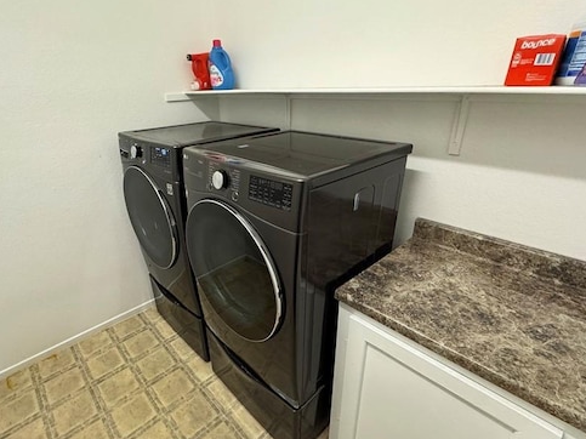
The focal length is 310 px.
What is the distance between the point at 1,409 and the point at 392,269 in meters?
1.94

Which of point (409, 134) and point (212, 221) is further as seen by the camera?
point (409, 134)

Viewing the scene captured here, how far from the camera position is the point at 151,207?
1.45 meters

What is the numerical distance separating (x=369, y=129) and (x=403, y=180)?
0.30 m

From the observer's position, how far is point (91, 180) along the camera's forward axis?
157cm

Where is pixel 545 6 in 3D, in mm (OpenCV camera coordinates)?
(719, -614, 976)

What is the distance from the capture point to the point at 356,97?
1.43 m

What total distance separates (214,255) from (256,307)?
10.7 inches

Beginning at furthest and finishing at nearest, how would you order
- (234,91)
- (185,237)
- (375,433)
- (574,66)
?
(234,91) → (185,237) → (375,433) → (574,66)

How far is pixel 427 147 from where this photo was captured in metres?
1.30

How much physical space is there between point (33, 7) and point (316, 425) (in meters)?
2.14

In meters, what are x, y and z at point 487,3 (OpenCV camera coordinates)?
(0.61, -0.69, 1.05)

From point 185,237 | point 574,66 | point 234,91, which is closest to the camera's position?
point 574,66

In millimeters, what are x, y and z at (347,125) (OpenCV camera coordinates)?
(248, -447, 1505)

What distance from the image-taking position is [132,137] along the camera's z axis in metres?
1.42

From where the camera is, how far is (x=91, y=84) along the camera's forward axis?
1.45 metres

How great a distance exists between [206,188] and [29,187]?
1.03 metres

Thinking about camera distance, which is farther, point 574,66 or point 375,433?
point 375,433

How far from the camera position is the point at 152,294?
81.5 inches

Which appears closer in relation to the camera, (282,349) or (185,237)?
(282,349)

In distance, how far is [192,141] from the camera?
1.28 metres

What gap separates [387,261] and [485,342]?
40cm

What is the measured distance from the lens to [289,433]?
1.21m
